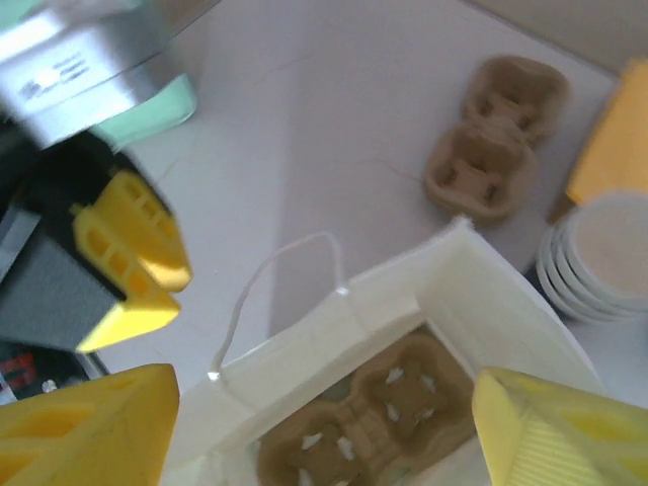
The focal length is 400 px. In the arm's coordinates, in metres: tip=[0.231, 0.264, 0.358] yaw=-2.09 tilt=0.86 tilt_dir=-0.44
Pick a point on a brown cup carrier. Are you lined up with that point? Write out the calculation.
Brown cup carrier: at (380, 426)
Going straight down, the gripper lands at: (354, 400)
Gap right in the picture ~ 0.024 m
Gap up in the picture ~ -0.023 m
Picture right, in the arm's axes = (cos(yaw), sin(yaw)) = (cos(-2.09), sin(-2.09)) = (-0.496, -0.868)
Picture up, in the arm's axes = (-sin(yaw), cos(yaw)) = (0.868, -0.496)
Move = gap right * picture right + gap up * picture up = 0.024 * (-0.496, -0.868) + (-0.023) * (0.868, -0.496) = (-0.032, -0.009) m
Goal = tip + move = (0.231, 0.264) + (-0.032, -0.009) = (0.199, 0.255) m
Length of the move = sqrt((-0.032)**2 + (-0.009)**2) = 0.033 m
Lined up (within 0.02 m)? 0.033 >= 0.02, so no
